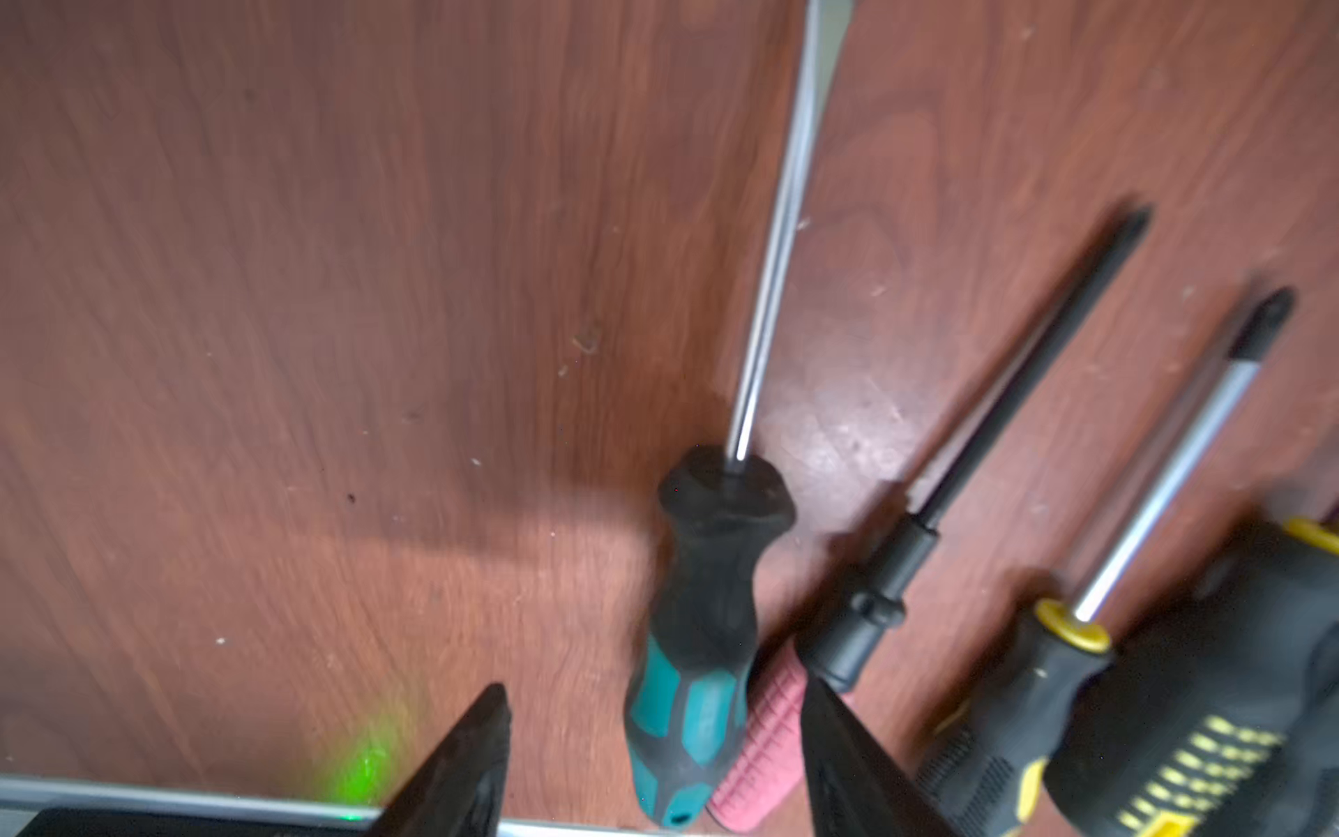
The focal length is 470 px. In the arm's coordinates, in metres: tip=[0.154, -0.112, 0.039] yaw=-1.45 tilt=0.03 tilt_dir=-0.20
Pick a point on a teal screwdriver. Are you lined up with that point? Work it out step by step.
Teal screwdriver: pixel (687, 696)
Spot straight below the gripper: (661, 663)
Error right in the picture ≈ 0.005 m
Error up in the picture ≈ -0.006 m
Picture right, in the arm's axes = (cos(yaw), sin(yaw)) = (cos(-1.45), sin(-1.45)) = (0.121, -0.993)
Picture up, in the arm's axes = (-sin(yaw), cos(yaw)) = (0.993, 0.121)
Move = error right × picture right + error up × picture up = 0.005 × (0.121, -0.993) + (-0.006) × (0.993, 0.121) = (-0.005, -0.006) m
New position = tip + move = (0.154, -0.112) + (-0.005, -0.006) = (0.149, -0.118) m
Distance to move = √((-0.005)² + (-0.006)²) = 0.008 m
Lined up (within 0.02 m)? 0.008 < 0.02, so yes
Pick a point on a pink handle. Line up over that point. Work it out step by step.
Pink handle: pixel (760, 755)
Spot straight below the gripper: (661, 663)
Error right in the picture ≈ 0.025 m
Error up in the picture ≈ -0.040 m
Picture right, in the arm's axes = (cos(yaw), sin(yaw)) = (cos(-1.45), sin(-1.45)) = (0.121, -0.993)
Picture up, in the arm's axes = (-sin(yaw), cos(yaw)) = (0.993, 0.121)
Move = error right × picture right + error up × picture up = 0.025 × (0.121, -0.993) + (-0.040) × (0.993, 0.121) = (-0.037, -0.030) m
New position = tip + move = (0.154, -0.112) + (-0.037, -0.030) = (0.117, -0.142) m
Distance to move = √((-0.037)² + (-0.030)²) = 0.048 m
Lined up already (within 0.02 m)? 0.048 ≥ 0.02, so no
